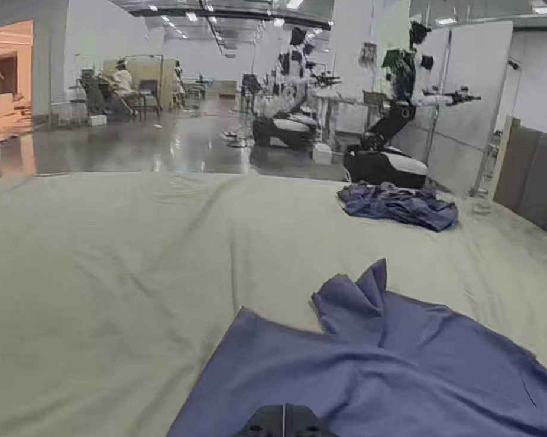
the point at (x=242, y=155) distance from lens: 378.0cm
nearest to cam (the point at (x=504, y=209)|the point at (x=429, y=149)): the point at (x=504, y=209)
the point at (x=299, y=85) distance from viewpoint: 408.5cm
the point at (x=526, y=388) depth (from camera): 30.6cm
the point at (x=284, y=188) range from camera: 98.1cm
the point at (x=108, y=368) depth estimate: 30.0cm
3D distance between the point at (x=284, y=188) and the point at (x=108, y=368): 75.2cm
